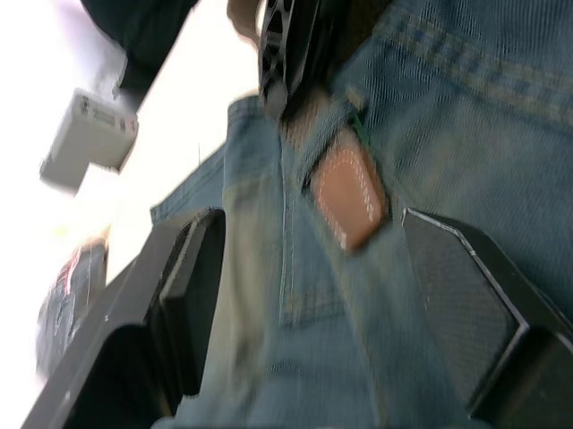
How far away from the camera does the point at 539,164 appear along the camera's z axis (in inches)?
3.65

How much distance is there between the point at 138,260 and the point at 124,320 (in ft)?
0.044

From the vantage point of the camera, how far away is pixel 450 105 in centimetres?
12.0

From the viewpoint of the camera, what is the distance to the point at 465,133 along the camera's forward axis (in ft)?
0.373

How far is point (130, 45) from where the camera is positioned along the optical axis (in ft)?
2.910

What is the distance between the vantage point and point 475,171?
10.7 centimetres

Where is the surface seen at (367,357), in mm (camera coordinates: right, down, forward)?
(29, 49, 117)

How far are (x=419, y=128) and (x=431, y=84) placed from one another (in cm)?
1.7

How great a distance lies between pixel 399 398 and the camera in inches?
4.07

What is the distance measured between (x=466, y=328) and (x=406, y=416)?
0.047 m

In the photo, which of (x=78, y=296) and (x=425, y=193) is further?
(x=78, y=296)

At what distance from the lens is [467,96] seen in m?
0.116

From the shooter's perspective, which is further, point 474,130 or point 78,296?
point 78,296

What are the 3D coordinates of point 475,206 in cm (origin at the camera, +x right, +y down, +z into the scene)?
(5.8, -0.2, 10.3)

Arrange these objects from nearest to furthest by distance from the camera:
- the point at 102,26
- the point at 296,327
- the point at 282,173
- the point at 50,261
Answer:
1. the point at 296,327
2. the point at 282,173
3. the point at 50,261
4. the point at 102,26

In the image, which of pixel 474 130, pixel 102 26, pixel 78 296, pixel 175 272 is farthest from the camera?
pixel 102 26

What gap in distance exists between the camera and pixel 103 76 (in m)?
0.887

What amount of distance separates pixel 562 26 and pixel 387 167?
65 millimetres

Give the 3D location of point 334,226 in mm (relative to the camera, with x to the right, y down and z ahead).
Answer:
(22, 6, 149)

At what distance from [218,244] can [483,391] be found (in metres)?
0.065

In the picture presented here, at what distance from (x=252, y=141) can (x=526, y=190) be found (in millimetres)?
173

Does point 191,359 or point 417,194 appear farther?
point 417,194

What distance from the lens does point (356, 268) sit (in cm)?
13.4
